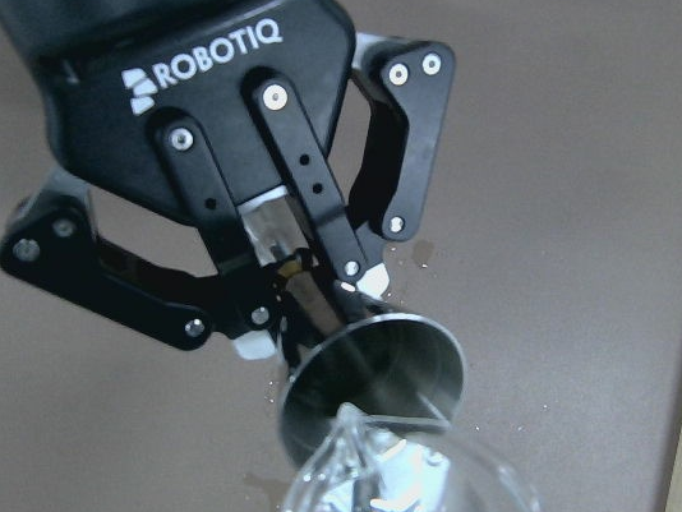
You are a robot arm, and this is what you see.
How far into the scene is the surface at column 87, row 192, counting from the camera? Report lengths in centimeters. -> Looks like 15.6 centimeters.
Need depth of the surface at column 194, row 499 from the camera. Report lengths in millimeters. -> Depth: 329 millimeters.
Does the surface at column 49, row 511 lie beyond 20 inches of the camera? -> no
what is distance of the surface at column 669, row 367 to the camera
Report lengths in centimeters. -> Depth: 38.1 centimeters.
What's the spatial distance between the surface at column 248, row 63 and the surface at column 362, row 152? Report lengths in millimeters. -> That's roughly 182 millimeters.
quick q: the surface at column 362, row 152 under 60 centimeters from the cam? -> yes
